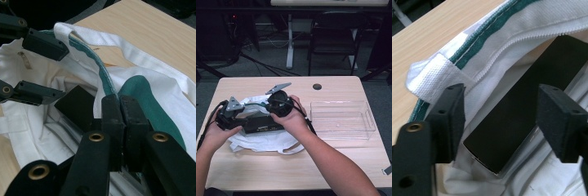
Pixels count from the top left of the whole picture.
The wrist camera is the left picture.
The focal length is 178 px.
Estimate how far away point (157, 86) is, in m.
0.276
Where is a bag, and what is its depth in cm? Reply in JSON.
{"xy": [52, 77], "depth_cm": 28.6}
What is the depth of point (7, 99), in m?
0.133
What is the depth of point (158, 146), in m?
0.066
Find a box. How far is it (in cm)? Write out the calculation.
Location: (77, 104)
Edges: (69, 119), (92, 96)
Size in the image = sqrt((92 - 69)^2 + (119 - 96)^2) = 33 px
True size: about 4.7 cm
Distance from the camera = focal length * true size / size in the image = 178 * 4.7 / 33 = 25.4 cm
